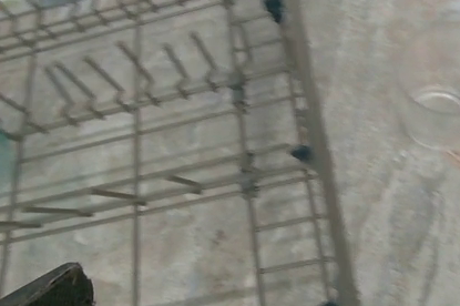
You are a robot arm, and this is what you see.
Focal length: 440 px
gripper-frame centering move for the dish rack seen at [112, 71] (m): left 0.186, then down 0.068
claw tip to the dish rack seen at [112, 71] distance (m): 0.398
